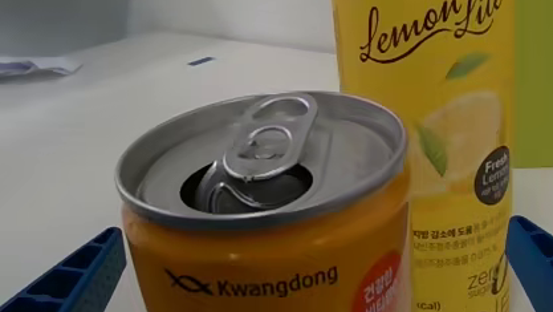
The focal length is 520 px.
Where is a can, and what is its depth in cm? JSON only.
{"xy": [277, 311], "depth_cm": 7.4}
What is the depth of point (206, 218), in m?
0.071
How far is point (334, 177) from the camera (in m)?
0.082
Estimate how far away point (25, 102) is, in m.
0.591
